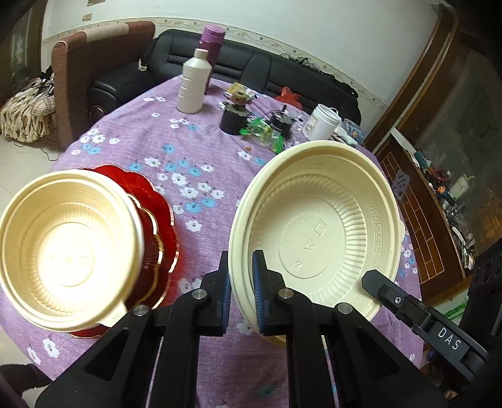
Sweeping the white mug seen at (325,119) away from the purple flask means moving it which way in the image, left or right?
right

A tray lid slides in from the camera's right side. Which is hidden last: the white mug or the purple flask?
the purple flask

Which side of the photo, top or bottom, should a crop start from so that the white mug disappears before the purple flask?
bottom

